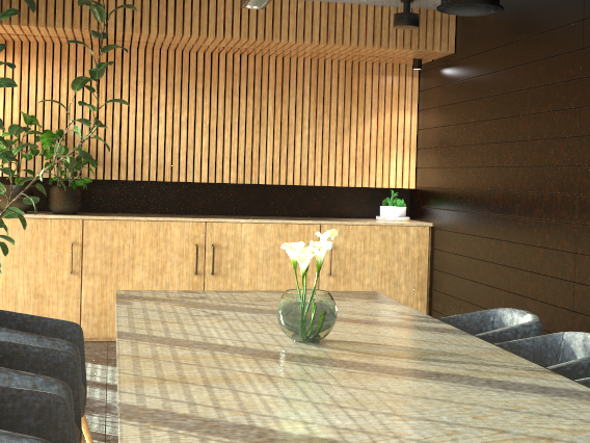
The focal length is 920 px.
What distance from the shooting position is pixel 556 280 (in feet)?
23.7

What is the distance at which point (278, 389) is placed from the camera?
346 cm

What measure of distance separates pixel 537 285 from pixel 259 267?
3211 mm

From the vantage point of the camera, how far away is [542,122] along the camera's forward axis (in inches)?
295

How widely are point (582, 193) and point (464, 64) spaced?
2759mm

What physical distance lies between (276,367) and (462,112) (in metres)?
5.90

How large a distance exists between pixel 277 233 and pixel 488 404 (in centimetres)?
649

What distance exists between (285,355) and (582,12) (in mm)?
4130

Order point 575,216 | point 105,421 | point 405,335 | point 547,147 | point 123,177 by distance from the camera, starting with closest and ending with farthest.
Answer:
point 405,335, point 105,421, point 575,216, point 547,147, point 123,177

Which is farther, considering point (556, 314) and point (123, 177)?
point (123, 177)

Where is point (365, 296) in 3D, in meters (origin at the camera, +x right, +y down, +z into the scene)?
(0.48, 0.51, 6.26)

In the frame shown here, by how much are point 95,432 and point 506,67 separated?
471 cm

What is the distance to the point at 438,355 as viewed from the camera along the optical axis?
4.23m

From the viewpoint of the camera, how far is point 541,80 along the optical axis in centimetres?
751

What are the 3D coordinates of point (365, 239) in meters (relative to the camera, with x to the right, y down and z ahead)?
(0.76, 0.19, 9.91)

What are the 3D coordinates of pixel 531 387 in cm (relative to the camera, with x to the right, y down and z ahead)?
(93, 65, 361)

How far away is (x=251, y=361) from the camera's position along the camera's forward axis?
156 inches

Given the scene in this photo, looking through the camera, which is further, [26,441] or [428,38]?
[428,38]

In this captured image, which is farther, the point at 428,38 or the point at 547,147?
the point at 428,38

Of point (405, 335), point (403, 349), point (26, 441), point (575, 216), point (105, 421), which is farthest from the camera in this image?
point (575, 216)

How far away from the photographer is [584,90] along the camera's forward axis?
6.82 metres

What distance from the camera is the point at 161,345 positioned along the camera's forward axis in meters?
4.27

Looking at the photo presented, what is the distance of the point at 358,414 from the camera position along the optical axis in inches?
123
